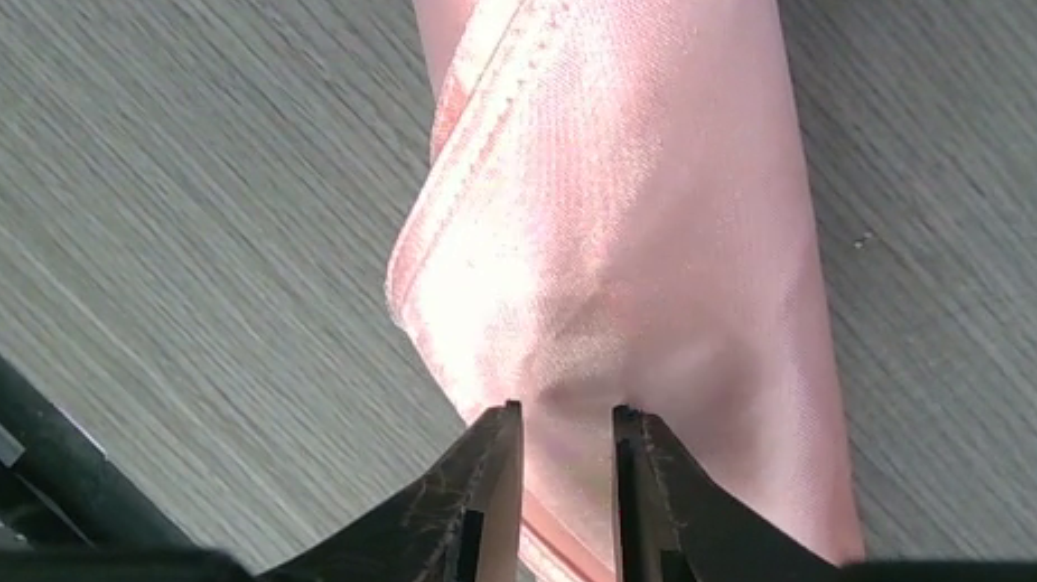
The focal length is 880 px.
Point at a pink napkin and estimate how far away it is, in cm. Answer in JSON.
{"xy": [605, 251], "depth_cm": 14.2}
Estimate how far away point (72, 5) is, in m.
0.181
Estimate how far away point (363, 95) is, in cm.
17.5
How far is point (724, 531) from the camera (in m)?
0.091
